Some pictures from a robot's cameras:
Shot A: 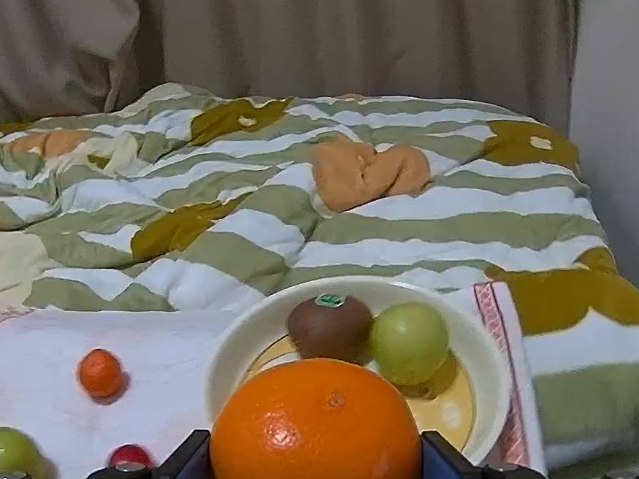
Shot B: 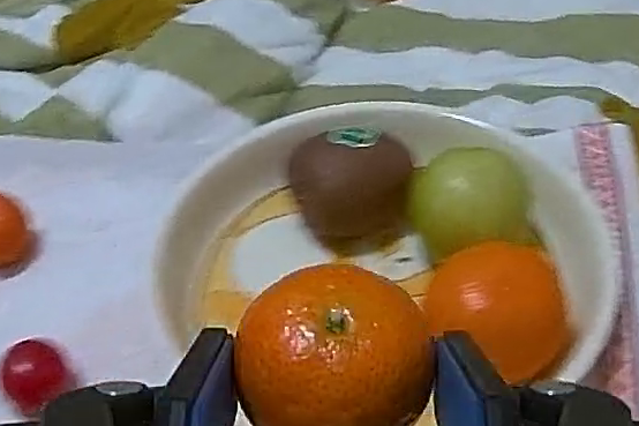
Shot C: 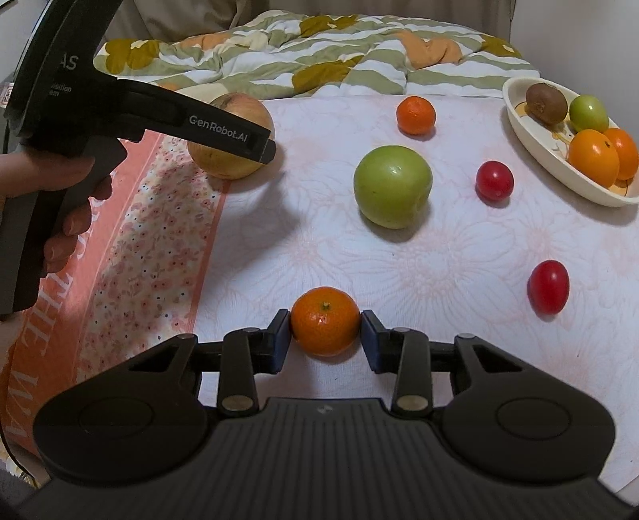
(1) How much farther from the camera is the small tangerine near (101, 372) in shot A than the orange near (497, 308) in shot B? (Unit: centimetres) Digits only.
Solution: 6.1
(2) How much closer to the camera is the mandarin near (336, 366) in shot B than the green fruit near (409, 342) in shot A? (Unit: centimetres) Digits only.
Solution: 22.5
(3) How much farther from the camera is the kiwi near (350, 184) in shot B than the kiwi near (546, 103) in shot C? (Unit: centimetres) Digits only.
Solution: 16.3
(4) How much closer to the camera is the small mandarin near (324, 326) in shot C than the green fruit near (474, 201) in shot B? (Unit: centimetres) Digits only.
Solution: 23.5
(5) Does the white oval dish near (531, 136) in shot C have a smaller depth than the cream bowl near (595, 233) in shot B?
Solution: yes
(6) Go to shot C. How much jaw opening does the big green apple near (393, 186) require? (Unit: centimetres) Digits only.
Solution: 4.8
